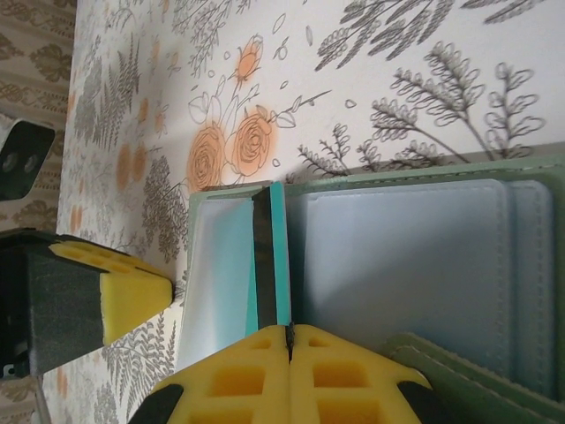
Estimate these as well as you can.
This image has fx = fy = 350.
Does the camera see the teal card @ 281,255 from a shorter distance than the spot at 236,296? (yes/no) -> Yes
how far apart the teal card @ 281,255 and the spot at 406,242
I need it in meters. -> 0.040
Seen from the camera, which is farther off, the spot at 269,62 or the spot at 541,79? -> spot at 269,62
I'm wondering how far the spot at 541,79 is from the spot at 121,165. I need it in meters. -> 0.295
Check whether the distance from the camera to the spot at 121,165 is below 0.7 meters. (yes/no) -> Yes
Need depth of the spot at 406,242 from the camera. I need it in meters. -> 0.086
